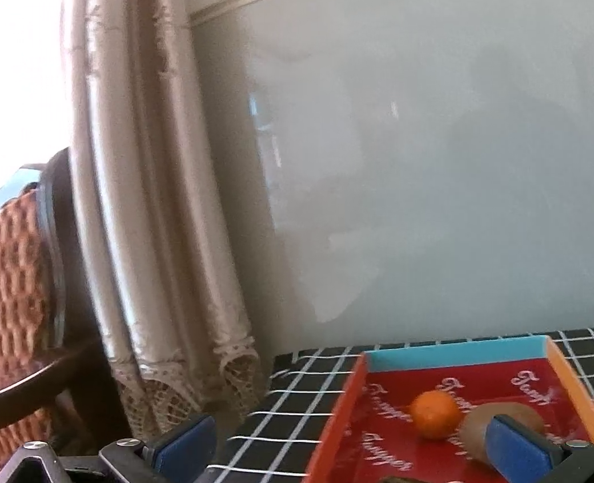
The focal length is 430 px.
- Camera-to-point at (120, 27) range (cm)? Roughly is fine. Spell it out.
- Fifty-two centimetres
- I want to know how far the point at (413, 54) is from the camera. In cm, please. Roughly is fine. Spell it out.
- Fifty-one centimetres
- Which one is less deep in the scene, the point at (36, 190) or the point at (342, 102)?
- The point at (342, 102)
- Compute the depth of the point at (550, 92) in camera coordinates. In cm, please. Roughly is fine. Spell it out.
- Forty-five centimetres
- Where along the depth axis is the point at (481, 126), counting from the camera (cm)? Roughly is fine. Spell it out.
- Forty-nine centimetres
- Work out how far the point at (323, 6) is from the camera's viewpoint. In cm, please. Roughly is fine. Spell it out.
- Fifty-five centimetres
